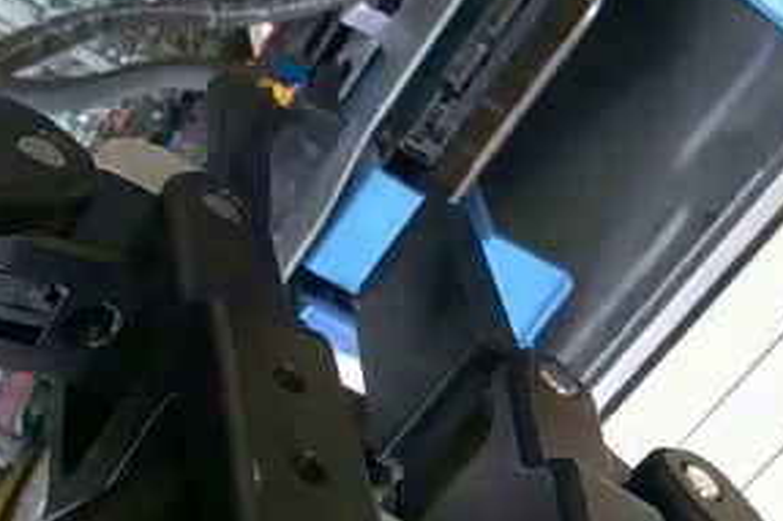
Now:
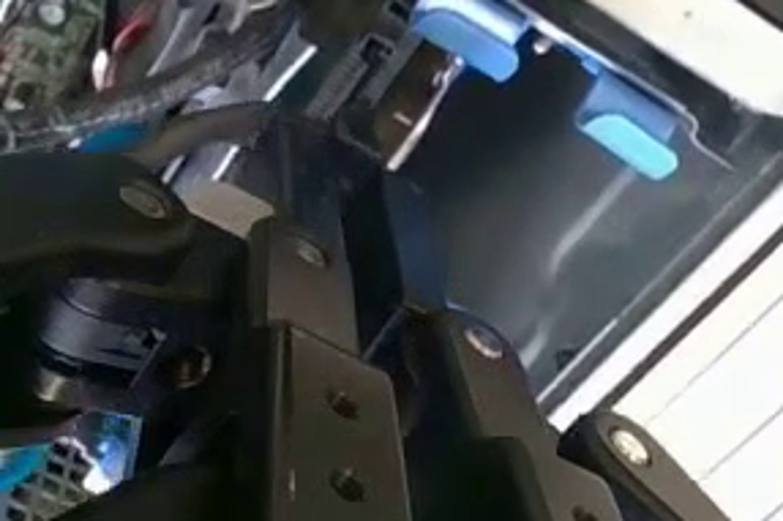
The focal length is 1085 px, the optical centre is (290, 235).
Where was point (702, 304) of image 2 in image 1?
out of view
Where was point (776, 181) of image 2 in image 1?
out of view
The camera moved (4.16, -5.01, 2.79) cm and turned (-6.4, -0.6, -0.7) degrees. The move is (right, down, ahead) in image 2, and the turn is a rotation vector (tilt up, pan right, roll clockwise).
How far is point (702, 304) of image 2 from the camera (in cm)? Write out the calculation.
In image 1: out of view, so can't triangulate
Depth: about 17.2 cm
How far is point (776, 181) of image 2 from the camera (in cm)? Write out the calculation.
In image 1: out of view, so can't triangulate
Depth: about 16.1 cm
